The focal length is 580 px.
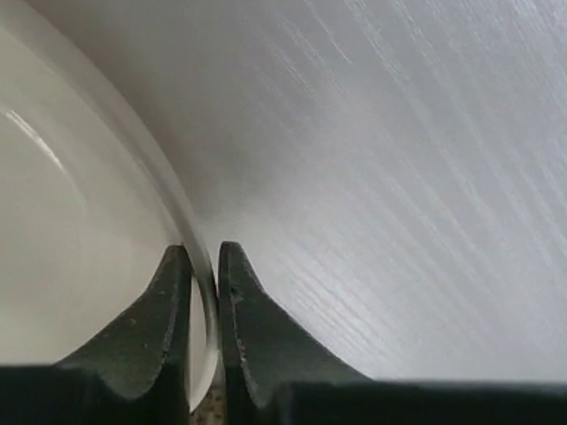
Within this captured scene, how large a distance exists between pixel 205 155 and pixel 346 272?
5.7 centimetres

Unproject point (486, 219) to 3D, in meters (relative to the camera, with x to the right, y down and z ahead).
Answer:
(0.053, 0.002, 0.157)

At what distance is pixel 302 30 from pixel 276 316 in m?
0.060

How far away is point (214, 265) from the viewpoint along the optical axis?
0.125 metres

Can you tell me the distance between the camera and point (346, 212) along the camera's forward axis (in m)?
0.156

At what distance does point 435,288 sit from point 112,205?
96 millimetres

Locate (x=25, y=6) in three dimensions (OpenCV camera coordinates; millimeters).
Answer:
(-55, -44, 116)

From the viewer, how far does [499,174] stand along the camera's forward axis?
0.480 feet

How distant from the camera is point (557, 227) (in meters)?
0.158

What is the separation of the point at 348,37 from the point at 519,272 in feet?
0.294

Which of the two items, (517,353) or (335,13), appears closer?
(335,13)

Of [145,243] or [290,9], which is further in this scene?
[145,243]

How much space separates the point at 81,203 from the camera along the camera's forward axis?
0.148 m

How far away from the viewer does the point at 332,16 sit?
11.8 cm

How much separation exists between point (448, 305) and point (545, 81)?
0.078 meters

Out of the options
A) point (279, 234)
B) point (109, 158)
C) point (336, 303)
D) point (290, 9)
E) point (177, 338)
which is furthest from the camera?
point (336, 303)

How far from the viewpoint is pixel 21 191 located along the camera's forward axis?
0.145 metres

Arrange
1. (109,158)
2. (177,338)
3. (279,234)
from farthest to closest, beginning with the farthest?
(279,234)
(109,158)
(177,338)

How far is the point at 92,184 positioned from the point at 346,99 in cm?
6.7

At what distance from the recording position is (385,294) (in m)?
0.179

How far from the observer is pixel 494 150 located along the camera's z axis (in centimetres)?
14.1

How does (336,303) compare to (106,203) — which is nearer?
(106,203)

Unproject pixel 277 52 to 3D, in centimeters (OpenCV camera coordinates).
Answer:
(-0.1, -3.5, 12.4)
